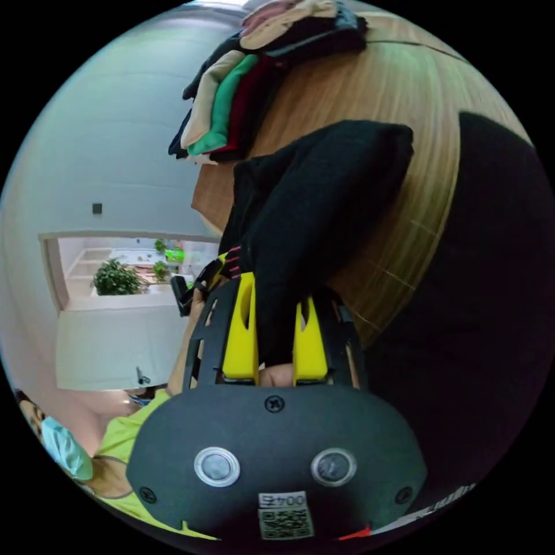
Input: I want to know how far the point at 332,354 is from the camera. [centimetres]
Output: Approximately 7 cm
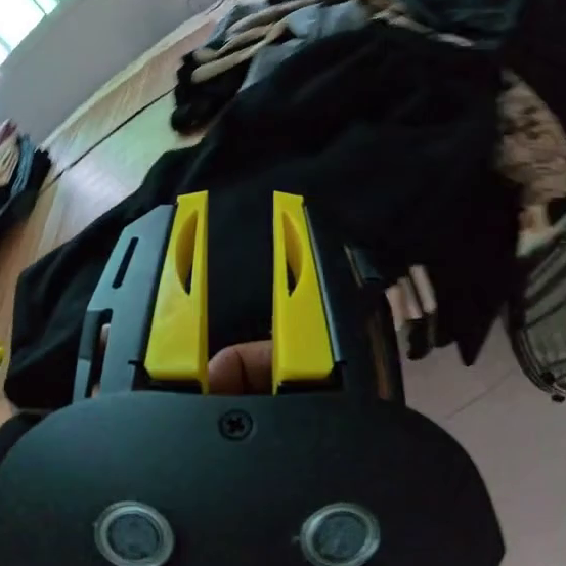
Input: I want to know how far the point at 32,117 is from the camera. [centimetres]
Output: Approximately 160 cm
